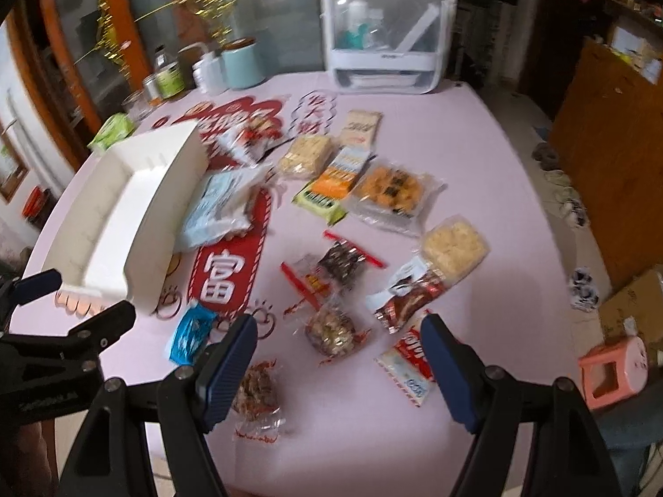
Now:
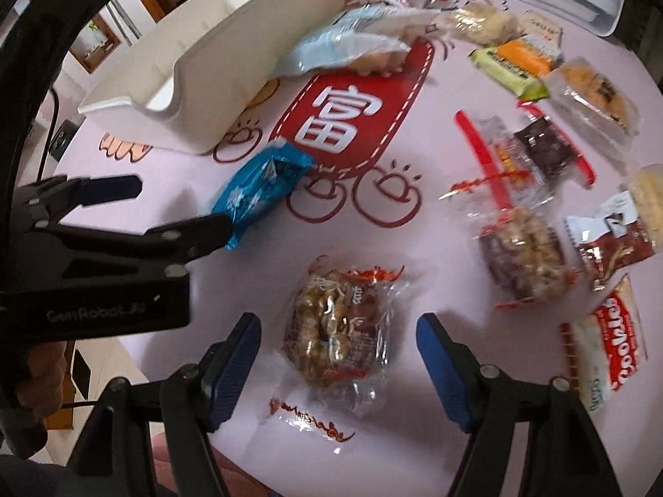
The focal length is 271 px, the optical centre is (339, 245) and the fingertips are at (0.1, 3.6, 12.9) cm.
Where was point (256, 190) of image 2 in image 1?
[191, 336]
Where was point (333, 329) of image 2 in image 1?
[252, 390]
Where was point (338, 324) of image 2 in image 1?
[254, 388]
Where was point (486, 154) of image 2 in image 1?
[301, 284]
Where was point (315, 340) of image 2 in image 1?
[245, 396]
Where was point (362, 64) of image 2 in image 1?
[226, 235]
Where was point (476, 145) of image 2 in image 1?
[295, 281]
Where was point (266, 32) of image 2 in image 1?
[163, 222]
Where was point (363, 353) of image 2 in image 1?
[269, 398]
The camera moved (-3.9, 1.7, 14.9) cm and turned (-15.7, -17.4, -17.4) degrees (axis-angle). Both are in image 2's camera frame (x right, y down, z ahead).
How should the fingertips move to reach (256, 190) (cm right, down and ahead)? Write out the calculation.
Match in image 1: (191, 336)
Lens distortion: too large to triangulate
Estimated depth ≈ 15.4 cm
Right of the camera ≈ -4.9 cm
Down from the camera ≈ -3.3 cm
Offset = (right, down, depth) - fingertips = (-4.9, -3.3, 15.4) - (0.1, 3.6, 12.9) = (-5.0, -6.9, 2.5) cm
If I closed now, would that point be between the fingertips? no
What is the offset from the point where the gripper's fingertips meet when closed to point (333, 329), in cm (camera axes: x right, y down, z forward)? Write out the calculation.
Match in image 1: (252, 390)
Lens distortion: too large to triangulate
Estimated depth ≈ 11.0 cm
Right of the camera = (x - centre x) · depth / focal length = (333 - 339) · 11.0 / 271 = -0.2 cm
Down from the camera = (y - centre y) · depth / focal length = (329 - 245) · 11.0 / 271 = 3.4 cm
Offset = (right, down, depth) - fingertips = (-0.2, 3.4, 11.0) - (0.1, 3.6, 12.9) = (-0.3, -0.2, -1.9) cm
If I closed now, would that point be between the fingertips? yes
